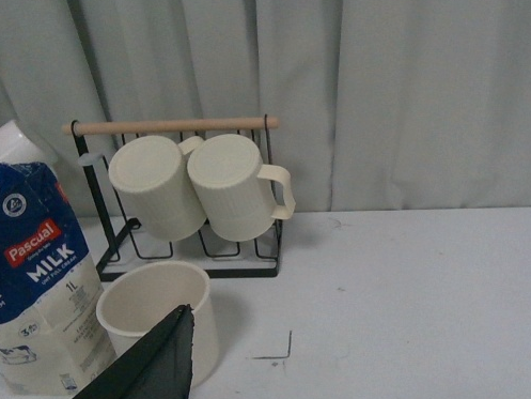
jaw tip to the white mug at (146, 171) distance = 373 mm
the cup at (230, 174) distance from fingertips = 340 mm
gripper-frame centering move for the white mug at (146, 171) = 176 mm to the left, 108 mm down
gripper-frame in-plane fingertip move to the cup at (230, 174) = 93 mm to the left, 110 mm down
